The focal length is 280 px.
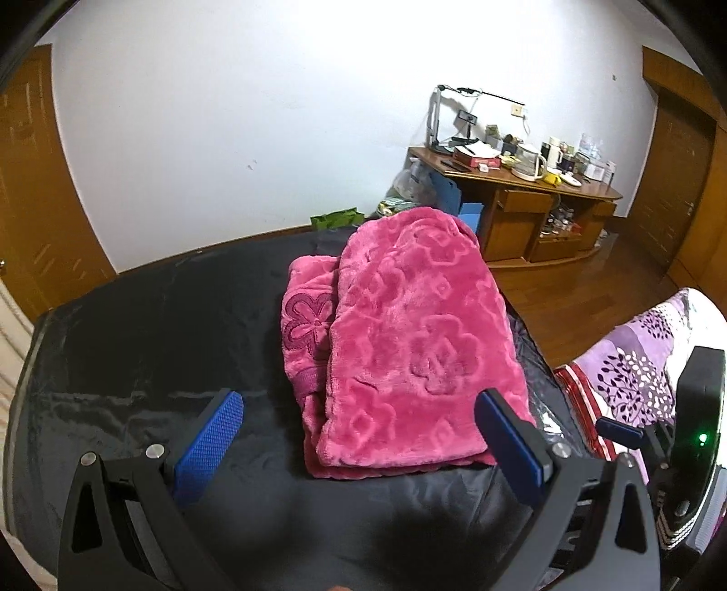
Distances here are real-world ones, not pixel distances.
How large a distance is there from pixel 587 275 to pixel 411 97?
5.461ft

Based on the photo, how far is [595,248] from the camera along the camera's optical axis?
175.6 cm

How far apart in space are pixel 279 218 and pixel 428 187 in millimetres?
907

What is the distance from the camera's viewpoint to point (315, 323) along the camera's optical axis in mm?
315

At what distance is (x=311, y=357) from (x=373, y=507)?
0.17 m

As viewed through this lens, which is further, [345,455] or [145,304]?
[145,304]

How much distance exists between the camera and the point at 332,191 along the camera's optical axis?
5.139ft

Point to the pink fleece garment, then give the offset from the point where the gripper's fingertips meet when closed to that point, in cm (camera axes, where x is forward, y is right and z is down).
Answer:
(409, 346), offset (12.3, 4.6, -0.1)

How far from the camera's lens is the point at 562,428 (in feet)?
0.89

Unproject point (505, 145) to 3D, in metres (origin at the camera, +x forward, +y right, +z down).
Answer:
(1.393, 0.934, -1.044)

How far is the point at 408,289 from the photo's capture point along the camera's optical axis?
11.52 inches

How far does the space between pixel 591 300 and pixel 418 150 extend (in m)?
1.44

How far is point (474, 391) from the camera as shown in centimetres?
22.7

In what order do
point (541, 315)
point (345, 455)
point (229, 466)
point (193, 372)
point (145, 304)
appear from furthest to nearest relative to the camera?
point (541, 315)
point (145, 304)
point (193, 372)
point (229, 466)
point (345, 455)

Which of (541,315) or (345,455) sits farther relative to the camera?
(541,315)

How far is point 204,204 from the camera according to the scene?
139.3cm

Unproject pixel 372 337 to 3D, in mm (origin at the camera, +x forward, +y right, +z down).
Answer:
(265, 13, 27)

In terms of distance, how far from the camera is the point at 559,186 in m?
1.22
